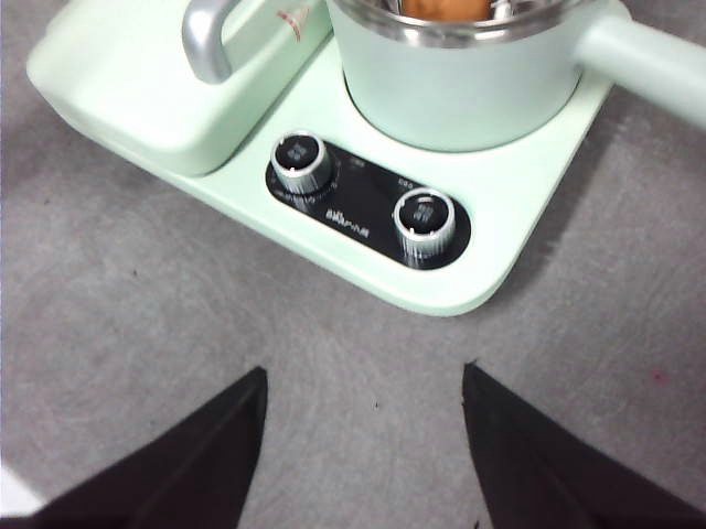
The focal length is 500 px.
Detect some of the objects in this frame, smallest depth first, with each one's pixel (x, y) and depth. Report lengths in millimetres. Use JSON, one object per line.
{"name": "mint green pot", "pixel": [437, 86], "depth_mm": 256}
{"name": "mint green electric cooker", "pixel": [413, 162], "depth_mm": 305}

